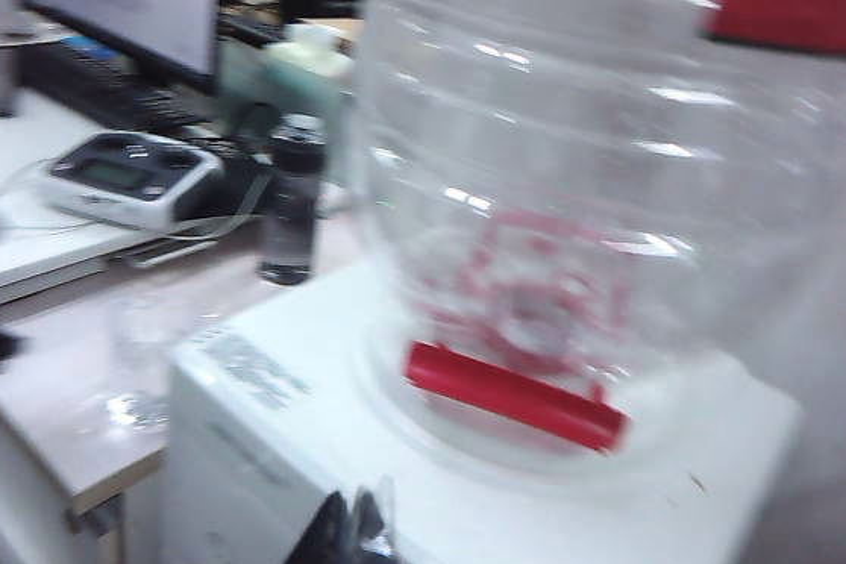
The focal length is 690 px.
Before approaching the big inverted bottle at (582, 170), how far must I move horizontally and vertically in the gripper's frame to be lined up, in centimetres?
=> Right by 7.0 centimetres; down by 3.3 centimetres
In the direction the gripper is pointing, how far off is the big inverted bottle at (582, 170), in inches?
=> 6.6 inches
